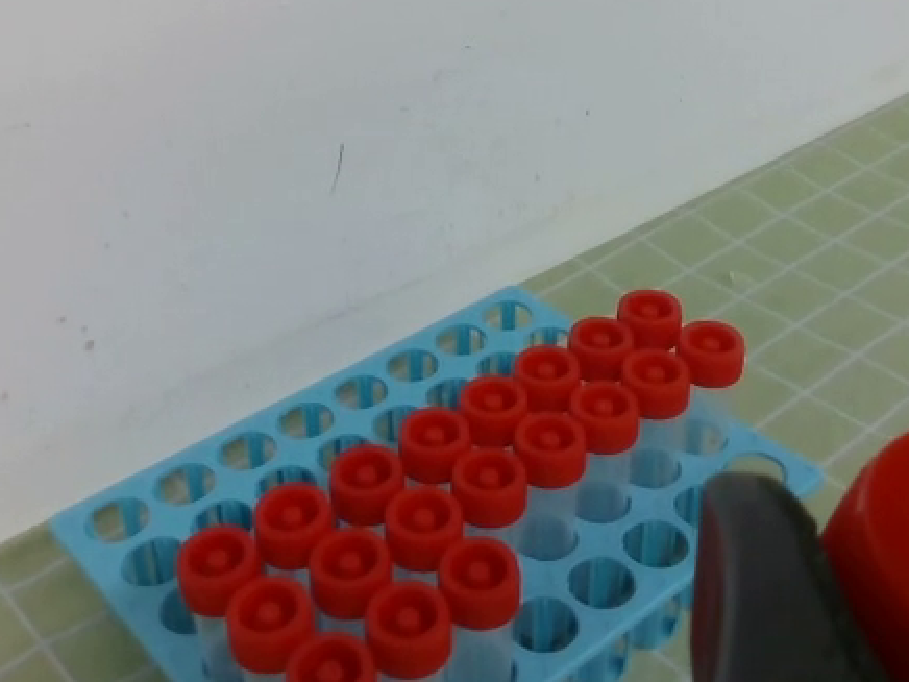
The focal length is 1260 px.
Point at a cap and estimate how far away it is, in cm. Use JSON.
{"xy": [217, 559], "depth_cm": 47.2}
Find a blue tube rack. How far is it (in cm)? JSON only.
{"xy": [611, 599], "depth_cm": 50.5}
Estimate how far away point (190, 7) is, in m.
0.536
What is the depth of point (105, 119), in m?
0.533
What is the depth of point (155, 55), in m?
0.534
